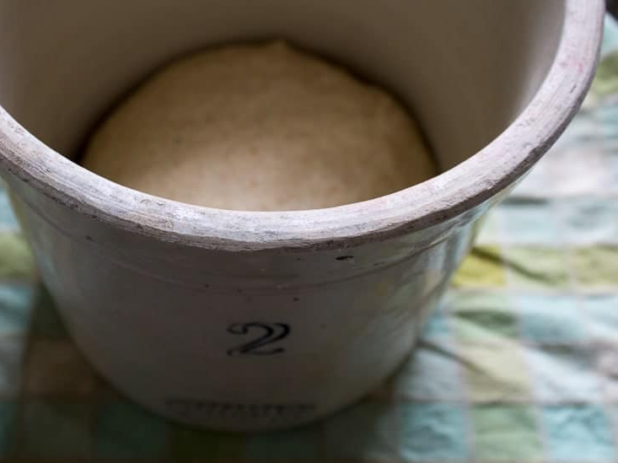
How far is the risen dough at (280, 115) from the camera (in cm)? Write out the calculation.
Opposite edges: (82, 157), (431, 157)
Physical span ≈ 23.0 cm
Span in pixels = 431 − 82 = 349 px
Focal length ≈ 790 px
Distance from the camera = focal length × physical span ÷ span in pixels = 790 × 23.0 ÷ 349 = 52.1 cm
